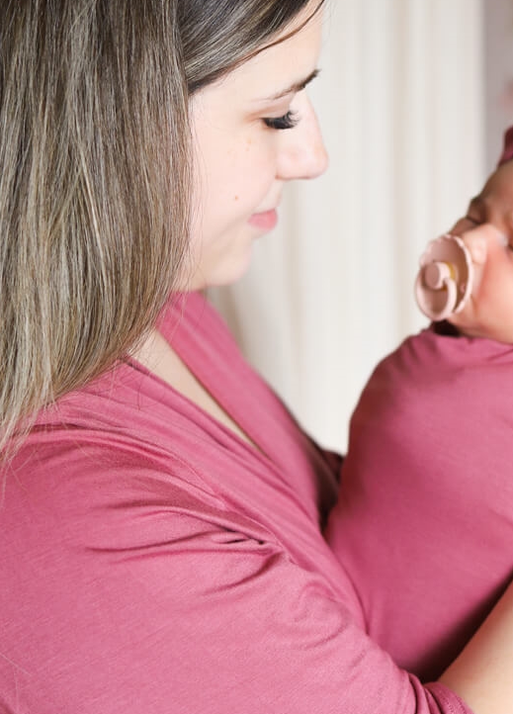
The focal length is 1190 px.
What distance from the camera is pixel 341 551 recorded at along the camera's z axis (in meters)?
0.98

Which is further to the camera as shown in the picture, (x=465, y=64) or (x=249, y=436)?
(x=465, y=64)

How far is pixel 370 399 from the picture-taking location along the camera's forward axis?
1042 millimetres

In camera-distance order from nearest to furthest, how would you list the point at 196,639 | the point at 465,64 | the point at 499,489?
1. the point at 196,639
2. the point at 499,489
3. the point at 465,64

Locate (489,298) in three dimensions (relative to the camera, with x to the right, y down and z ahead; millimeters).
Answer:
(195, -49, 992)

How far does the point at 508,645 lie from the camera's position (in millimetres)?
783

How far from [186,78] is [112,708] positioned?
384mm

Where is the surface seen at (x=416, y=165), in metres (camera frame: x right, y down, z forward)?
(0.21, -0.25, 1.57)

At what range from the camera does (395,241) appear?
160 cm

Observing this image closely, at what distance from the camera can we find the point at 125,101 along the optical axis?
713 millimetres

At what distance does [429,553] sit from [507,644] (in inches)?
6.4

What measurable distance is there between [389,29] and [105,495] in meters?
1.04

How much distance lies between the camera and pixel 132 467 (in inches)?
28.8

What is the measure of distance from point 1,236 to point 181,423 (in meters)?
0.21

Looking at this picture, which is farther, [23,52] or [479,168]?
[479,168]

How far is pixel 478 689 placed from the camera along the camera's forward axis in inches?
30.0

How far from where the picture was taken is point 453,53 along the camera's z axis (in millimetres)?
1589

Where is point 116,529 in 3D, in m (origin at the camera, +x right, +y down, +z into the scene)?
(-0.08, 0.10, 0.67)

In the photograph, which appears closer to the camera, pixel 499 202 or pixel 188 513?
pixel 188 513

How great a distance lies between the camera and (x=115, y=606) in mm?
662

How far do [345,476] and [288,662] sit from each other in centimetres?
36

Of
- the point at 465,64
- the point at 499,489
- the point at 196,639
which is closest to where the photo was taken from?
the point at 196,639

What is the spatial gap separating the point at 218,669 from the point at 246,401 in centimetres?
39
